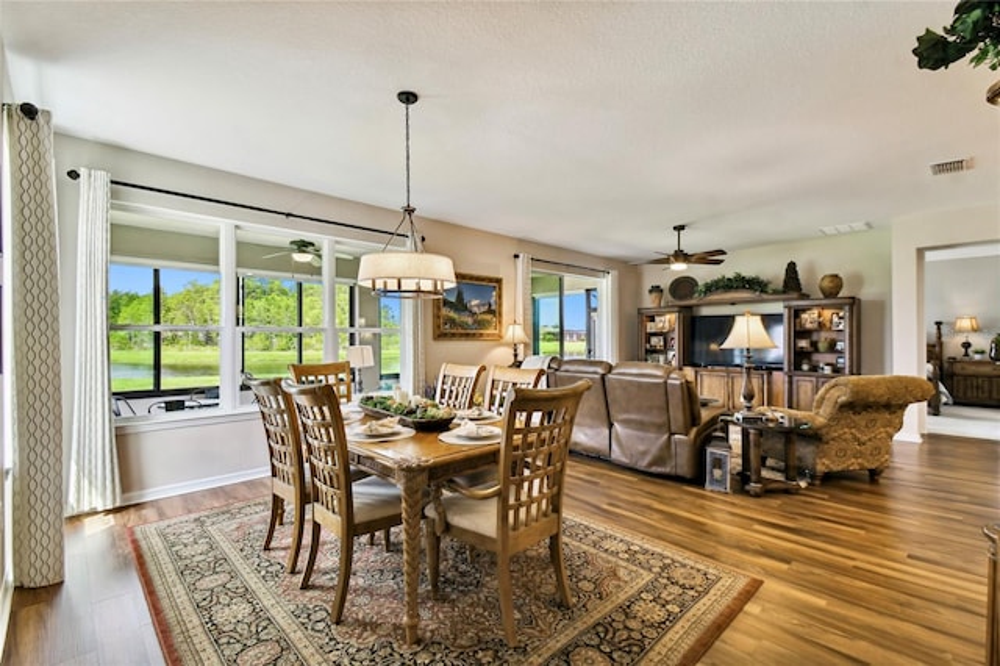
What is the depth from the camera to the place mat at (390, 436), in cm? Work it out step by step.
Edges: (345, 434), (415, 433)
Actual size across the view ≈ 35.0 cm
Size in the image = √((415 - 345)² + (434 - 433)²) = 70 px
Focal length ≈ 460 px
Depth = focal length · actual size / size in the image = 460 · 35.0 / 70 = 230.0 cm
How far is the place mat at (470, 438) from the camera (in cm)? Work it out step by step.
Edges: (439, 439), (501, 433)
Actual size across the view ≈ 30.3 cm
Size in the image = √((501 - 439)² + (439 - 433)²) = 62 px
Depth = focal length · actual size / size in the image = 460 · 30.3 / 62 = 224.8 cm
